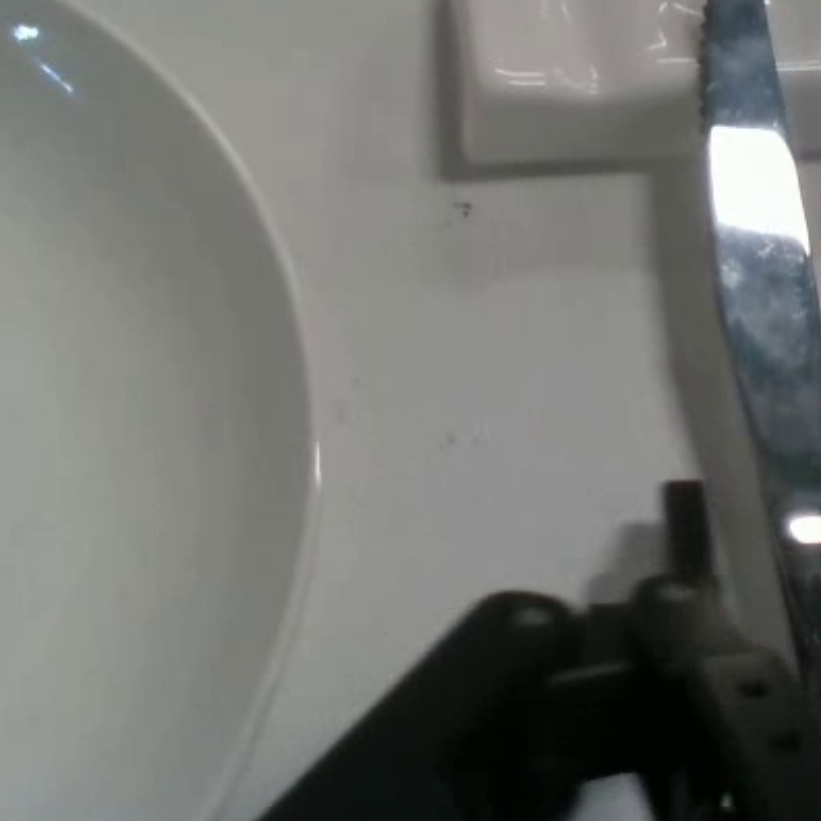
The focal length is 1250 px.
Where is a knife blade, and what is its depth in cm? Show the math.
Pixel: (759, 222)
Endpoints: (725, 332), (819, 319)
Size in the image = √((819 − 725)² + (332 − 319)²) = 95 px
Actual size ≈ 1.6 cm
Depth = focal length × actual size / size in the image = 1250 × 1.6 / 95 = 21.1 cm
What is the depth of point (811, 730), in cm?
10.7
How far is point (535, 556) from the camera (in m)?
0.208
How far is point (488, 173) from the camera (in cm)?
23.3
